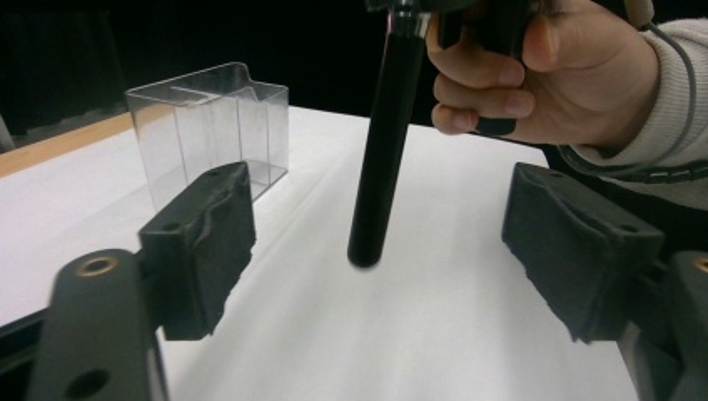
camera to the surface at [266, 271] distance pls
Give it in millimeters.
approx. 252 mm
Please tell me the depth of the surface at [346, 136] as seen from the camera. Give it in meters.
approx. 0.477 m
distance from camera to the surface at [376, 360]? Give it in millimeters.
approx. 200 mm
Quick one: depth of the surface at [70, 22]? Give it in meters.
approx. 2.027 m
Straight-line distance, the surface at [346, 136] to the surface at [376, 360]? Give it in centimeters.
approx. 32.8 cm
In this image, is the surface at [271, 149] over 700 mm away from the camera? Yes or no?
no
